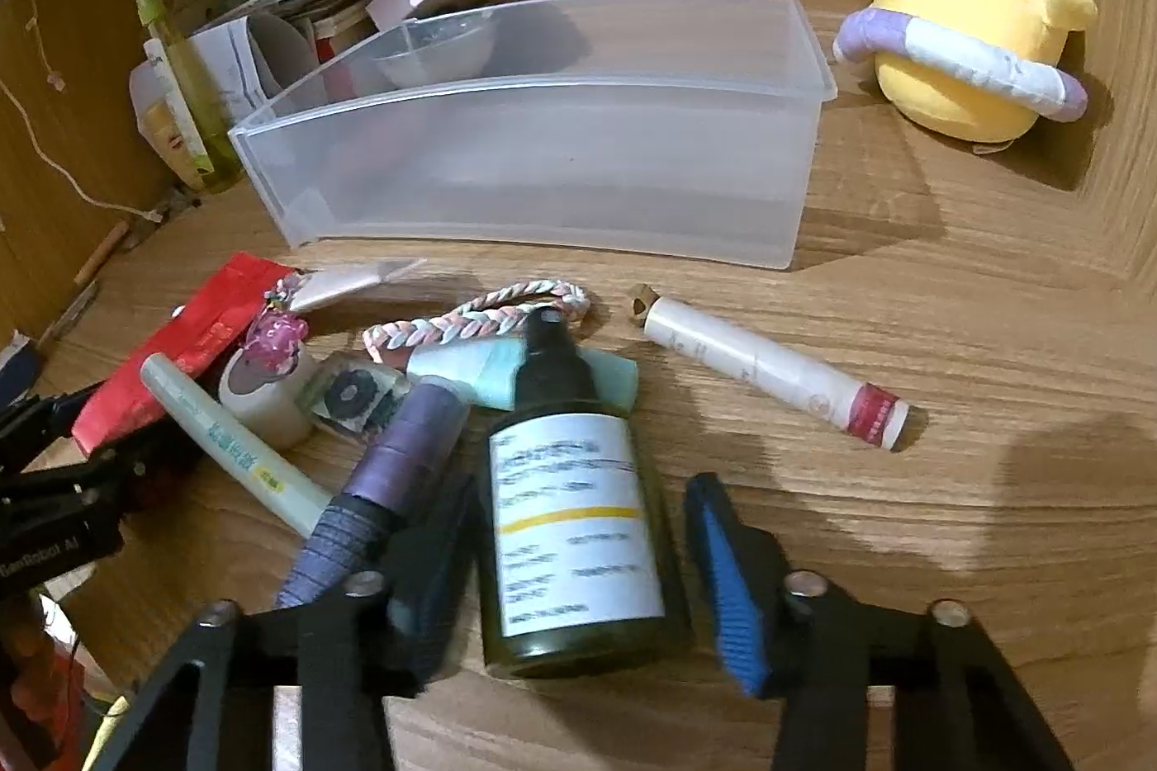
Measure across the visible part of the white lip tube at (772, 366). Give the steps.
Actual size ≈ 1.5 cm
Opposite edges: (761, 392), (782, 345)
Size in the image = √((782 − 761)² + (392 − 345)²) = 51 px
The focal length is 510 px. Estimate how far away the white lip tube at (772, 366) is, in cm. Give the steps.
Depth = focal length × actual size / size in the image = 510 × 1.5 / 51 = 15.0 cm
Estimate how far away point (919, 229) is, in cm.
18.5
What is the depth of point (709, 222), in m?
0.173
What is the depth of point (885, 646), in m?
0.061
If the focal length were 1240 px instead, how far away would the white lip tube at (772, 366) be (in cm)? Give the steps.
Depth = focal length × actual size / size in the image = 1240 × 1.5 / 51 = 36.5 cm
